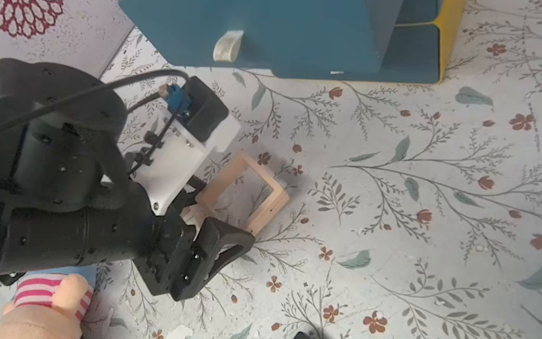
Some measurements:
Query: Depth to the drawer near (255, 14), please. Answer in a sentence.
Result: The drawer near (255, 14) has a depth from the camera of 23.7 cm.
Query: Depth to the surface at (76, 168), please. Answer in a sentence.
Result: The surface at (76, 168) has a depth from the camera of 20.0 cm.
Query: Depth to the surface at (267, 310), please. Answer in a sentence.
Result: The surface at (267, 310) has a depth from the camera of 35.0 cm.
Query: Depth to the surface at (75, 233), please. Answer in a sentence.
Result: The surface at (75, 233) has a depth from the camera of 23.1 cm.
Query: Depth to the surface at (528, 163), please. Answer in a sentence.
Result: The surface at (528, 163) has a depth from the camera of 33.6 cm.
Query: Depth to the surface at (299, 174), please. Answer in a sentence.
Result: The surface at (299, 174) has a depth from the camera of 41.1 cm.
